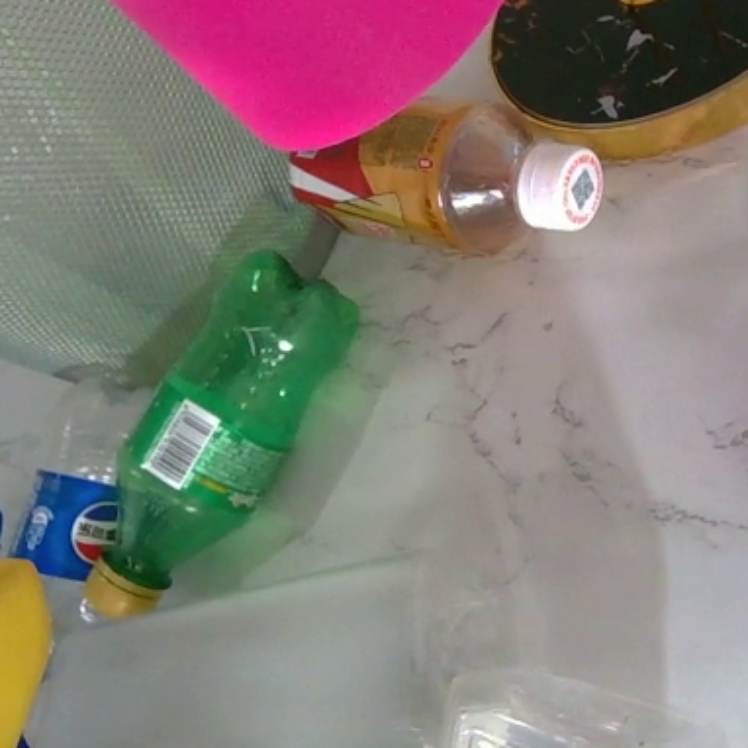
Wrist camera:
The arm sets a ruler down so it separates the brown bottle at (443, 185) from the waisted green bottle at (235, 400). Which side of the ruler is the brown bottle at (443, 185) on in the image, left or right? right
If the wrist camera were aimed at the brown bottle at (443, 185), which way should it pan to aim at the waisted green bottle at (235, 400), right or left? left
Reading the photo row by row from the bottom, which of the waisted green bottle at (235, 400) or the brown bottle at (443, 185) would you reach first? the waisted green bottle
